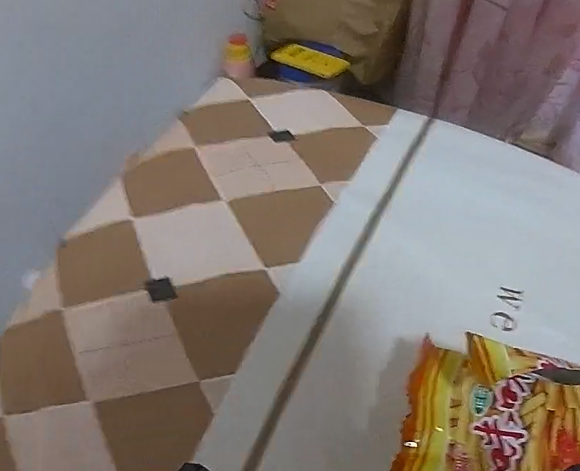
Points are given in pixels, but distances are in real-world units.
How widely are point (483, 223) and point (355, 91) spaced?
76.4 cm

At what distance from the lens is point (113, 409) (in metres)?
0.166

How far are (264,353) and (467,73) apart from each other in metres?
0.639

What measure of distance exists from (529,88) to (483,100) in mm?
112

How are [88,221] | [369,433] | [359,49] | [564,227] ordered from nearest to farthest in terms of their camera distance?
[369,433], [564,227], [88,221], [359,49]

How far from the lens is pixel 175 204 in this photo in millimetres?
236

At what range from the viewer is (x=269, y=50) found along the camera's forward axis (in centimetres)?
90.4

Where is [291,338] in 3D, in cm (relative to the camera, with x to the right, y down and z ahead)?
(0.0, 4.2, 18.1)

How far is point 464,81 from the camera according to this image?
66.5 centimetres

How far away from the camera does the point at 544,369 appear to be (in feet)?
0.460

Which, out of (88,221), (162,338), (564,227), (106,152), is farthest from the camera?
(106,152)

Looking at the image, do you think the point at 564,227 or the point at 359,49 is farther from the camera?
the point at 359,49

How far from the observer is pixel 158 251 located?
8.53 inches

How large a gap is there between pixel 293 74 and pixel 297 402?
2.490ft

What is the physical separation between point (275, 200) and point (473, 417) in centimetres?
14.5

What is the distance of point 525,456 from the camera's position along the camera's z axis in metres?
0.120

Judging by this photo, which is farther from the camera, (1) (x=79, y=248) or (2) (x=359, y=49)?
(2) (x=359, y=49)

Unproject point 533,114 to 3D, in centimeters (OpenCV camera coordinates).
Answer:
(50.8, -29.4, 85.0)

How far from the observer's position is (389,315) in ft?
0.606

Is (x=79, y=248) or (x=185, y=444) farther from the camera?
(x=79, y=248)

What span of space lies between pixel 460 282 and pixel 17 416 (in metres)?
0.216

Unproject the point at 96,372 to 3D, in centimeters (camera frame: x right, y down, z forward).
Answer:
(-8.8, 5.4, 17.7)

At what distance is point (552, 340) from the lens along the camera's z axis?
17.1cm
